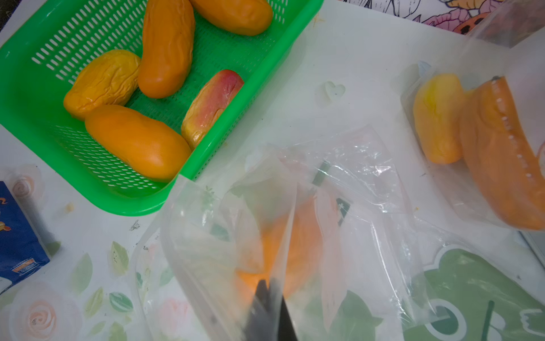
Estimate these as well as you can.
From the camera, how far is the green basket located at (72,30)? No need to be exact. 10 inches.
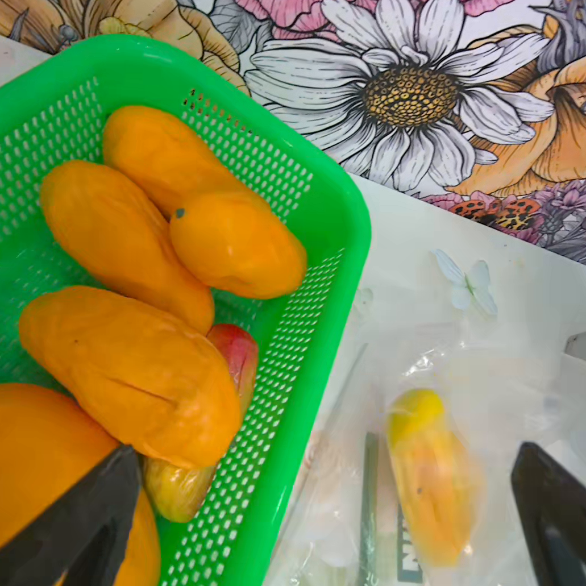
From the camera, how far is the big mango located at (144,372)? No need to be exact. 8 inches.
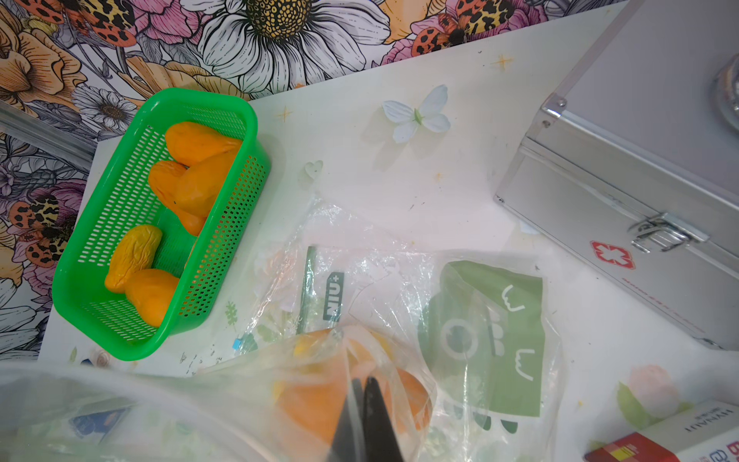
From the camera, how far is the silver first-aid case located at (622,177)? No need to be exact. 8 inches.
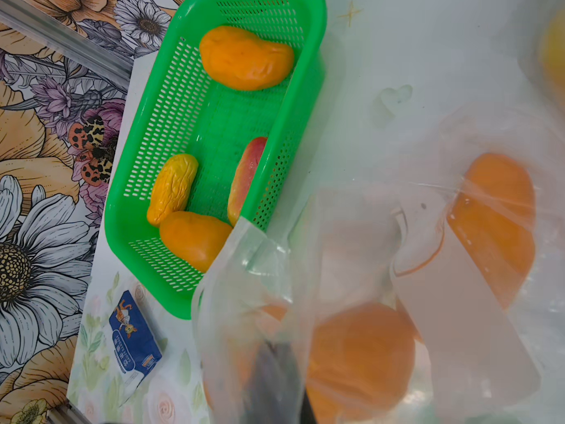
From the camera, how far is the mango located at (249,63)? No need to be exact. 14 inches.
